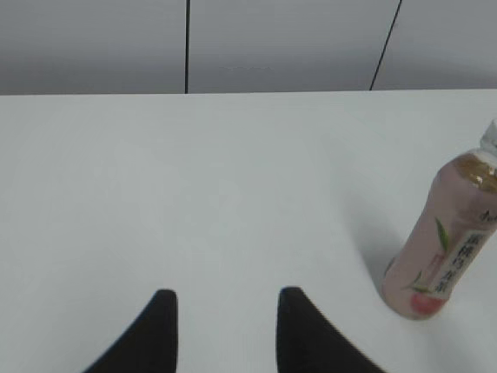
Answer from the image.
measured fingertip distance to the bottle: 30.6 cm
